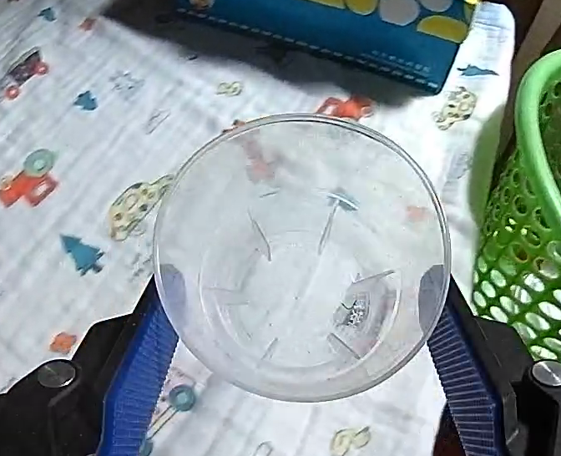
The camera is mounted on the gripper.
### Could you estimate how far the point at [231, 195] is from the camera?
12.2cm

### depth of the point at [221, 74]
34.6cm

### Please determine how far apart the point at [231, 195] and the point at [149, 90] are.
23.9cm

